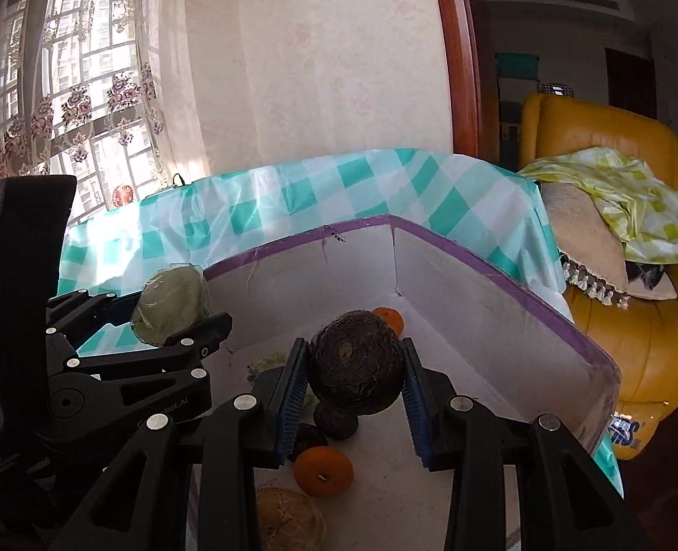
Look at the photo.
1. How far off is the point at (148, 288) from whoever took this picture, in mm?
Approximately 169 mm.
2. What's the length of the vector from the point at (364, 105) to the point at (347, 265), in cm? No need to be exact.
That's roughly 59 cm.
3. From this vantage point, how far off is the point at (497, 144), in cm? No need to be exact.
Maybe 72 cm.
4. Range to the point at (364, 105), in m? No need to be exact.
It's 0.73 m away.
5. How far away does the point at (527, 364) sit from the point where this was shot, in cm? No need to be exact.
Looks like 20 cm.
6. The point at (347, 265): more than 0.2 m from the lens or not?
yes
